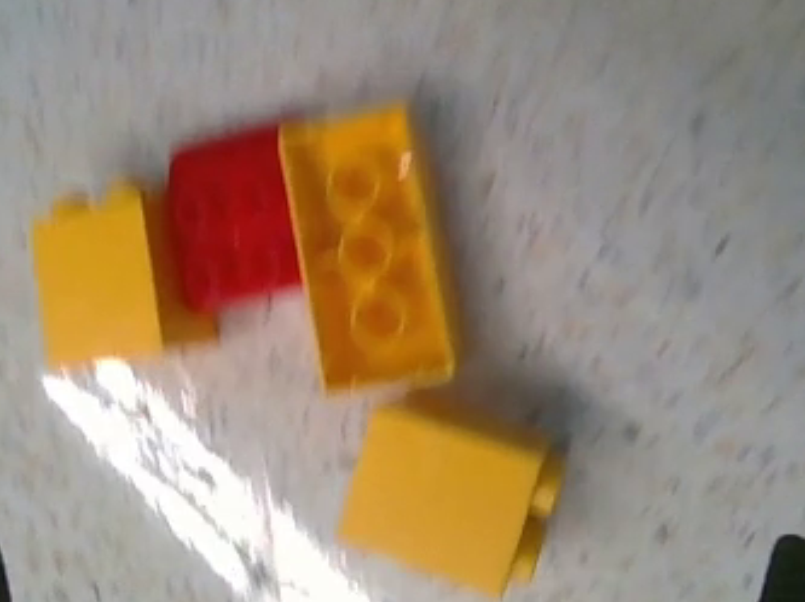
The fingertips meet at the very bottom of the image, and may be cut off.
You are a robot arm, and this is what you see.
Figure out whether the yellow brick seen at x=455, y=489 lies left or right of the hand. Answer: I'm going with right.
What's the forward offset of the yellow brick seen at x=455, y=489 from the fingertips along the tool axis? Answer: Around 8.9 centimetres to go.
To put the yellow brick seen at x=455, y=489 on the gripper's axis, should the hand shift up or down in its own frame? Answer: Move down.
